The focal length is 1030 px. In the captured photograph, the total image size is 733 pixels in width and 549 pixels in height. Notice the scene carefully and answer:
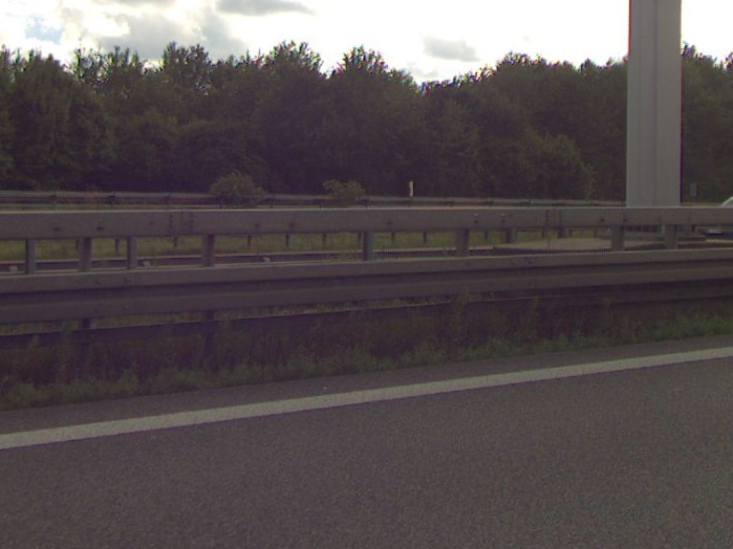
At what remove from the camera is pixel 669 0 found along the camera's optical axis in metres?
12.2

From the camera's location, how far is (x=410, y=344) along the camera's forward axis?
28.5 ft

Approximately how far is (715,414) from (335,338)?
120 inches

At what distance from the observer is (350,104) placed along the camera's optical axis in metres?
65.3

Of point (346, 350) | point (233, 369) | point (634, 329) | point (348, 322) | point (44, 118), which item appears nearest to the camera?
point (233, 369)

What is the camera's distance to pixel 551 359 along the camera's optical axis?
8.36 m

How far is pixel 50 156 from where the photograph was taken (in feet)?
175

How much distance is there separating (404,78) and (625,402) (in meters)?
59.1

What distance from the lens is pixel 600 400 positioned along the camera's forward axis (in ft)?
23.3

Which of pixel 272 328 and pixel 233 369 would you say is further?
pixel 272 328

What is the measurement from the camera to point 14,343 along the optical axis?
7.29 metres

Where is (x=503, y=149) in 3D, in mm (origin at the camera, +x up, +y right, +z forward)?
(7672, 8478, 66016)

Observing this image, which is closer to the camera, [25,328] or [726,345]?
[25,328]

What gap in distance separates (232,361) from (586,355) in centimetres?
297

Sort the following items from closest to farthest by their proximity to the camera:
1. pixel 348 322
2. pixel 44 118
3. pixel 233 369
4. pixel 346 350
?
pixel 233 369 → pixel 346 350 → pixel 348 322 → pixel 44 118

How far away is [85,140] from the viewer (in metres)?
53.6

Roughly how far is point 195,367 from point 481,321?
355cm

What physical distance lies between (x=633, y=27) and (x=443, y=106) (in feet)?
168

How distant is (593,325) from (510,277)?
3.46 feet

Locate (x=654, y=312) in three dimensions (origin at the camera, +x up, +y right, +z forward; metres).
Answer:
(-0.36, 3.06, 11.62)

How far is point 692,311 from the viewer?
423 inches

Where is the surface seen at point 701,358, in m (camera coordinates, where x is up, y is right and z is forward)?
(-0.62, 2.63, 8.70)
